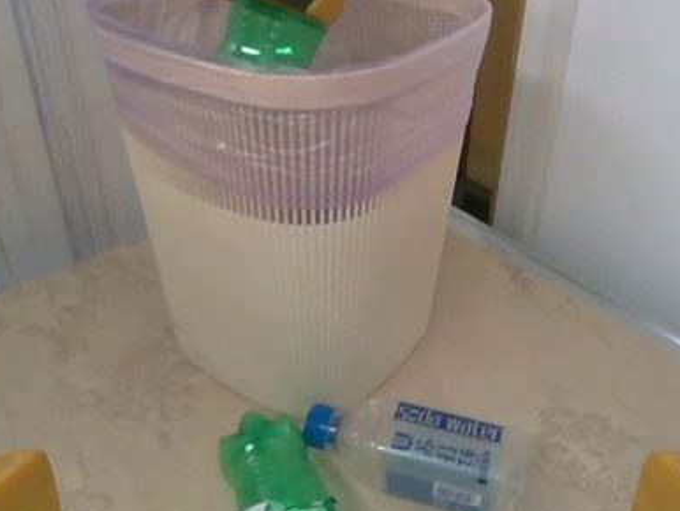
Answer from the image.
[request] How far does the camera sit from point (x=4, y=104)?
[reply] 0.692 m
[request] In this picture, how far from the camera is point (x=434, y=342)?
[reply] 0.646 m
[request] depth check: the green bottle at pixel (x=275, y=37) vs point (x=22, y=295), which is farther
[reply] point (x=22, y=295)
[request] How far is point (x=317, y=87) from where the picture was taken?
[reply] 0.377 m
